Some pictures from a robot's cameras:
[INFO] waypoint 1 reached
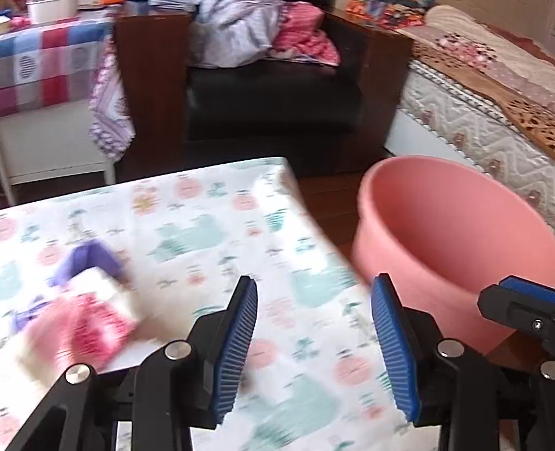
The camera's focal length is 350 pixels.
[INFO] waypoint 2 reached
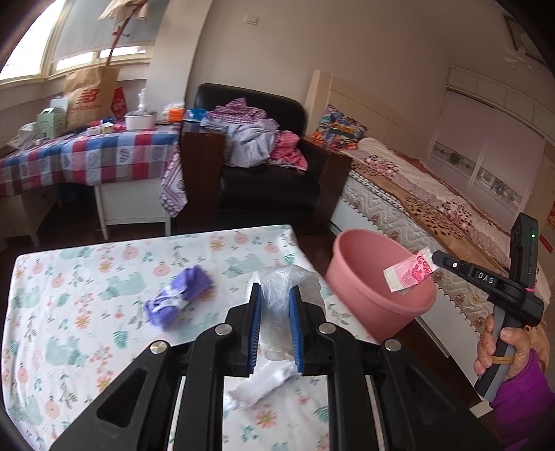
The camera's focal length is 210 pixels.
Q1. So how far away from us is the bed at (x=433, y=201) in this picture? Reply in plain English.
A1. Looks like 37.5 inches.

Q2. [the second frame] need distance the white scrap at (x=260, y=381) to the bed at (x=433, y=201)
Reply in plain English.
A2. Close to 48.8 inches.

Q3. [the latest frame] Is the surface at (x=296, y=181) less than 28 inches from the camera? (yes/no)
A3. No.

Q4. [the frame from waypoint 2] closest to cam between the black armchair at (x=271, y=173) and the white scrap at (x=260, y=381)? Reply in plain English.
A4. Looks like the white scrap.

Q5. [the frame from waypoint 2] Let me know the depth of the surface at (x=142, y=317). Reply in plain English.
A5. It's roughly 7.8 inches from the lens.

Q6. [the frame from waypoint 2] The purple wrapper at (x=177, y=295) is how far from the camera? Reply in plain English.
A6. Approximately 8.5 inches.

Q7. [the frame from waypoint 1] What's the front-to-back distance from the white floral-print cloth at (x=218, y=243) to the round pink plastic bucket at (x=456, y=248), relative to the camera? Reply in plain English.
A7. It's 5.1 inches deeper.

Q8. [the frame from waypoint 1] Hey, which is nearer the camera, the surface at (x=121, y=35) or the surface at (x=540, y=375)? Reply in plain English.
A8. The surface at (x=540, y=375) is nearer.

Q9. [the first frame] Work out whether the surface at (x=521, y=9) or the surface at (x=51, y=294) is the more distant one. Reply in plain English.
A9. I think the surface at (x=521, y=9).

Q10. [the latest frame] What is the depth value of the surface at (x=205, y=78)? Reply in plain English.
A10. 43.8 inches or so.

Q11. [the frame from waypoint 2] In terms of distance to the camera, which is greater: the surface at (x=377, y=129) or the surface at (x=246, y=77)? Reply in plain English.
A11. The surface at (x=377, y=129) is deeper.

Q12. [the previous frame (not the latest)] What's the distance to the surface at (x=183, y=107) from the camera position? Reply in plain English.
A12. Depth: 33.5 inches.

